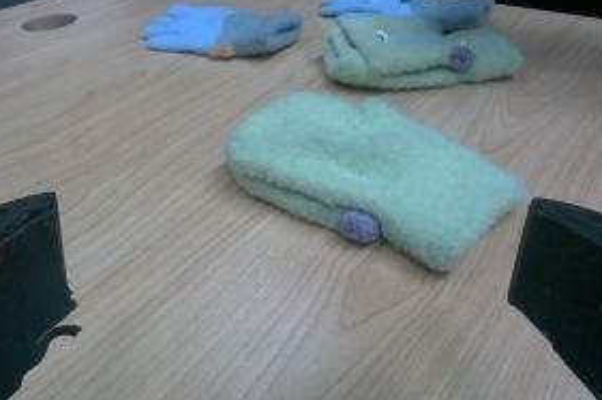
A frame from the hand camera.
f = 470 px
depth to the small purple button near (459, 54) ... 276 mm
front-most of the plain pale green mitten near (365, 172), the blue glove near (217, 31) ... the plain pale green mitten
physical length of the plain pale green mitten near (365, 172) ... 107 mm
